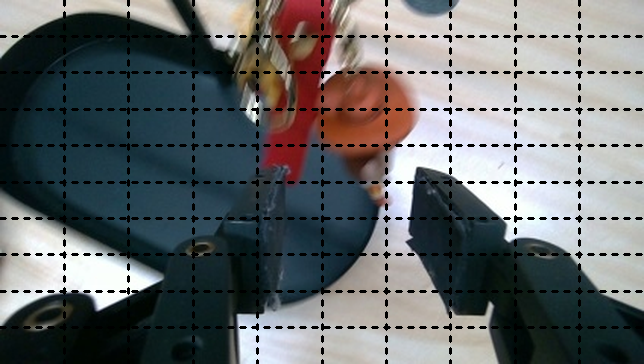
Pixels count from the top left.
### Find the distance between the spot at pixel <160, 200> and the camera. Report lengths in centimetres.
It's 23.9 cm away.

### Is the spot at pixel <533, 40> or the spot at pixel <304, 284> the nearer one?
The spot at pixel <304, 284> is closer to the camera.

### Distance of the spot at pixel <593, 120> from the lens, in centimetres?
Its depth is about 24.2 cm.

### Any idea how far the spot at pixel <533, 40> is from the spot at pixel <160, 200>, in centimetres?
About 31.3 cm apart.

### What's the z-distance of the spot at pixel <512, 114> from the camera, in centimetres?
Depth: 24.6 cm.

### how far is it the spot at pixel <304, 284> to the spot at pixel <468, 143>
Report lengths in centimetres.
They're about 15.6 cm apart.

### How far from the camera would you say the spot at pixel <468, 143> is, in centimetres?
24.2 cm or so.

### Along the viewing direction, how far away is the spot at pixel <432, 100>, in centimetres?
Somewhere near 25.1 cm.

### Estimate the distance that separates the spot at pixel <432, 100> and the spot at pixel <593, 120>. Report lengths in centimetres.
About 11.8 cm apart.

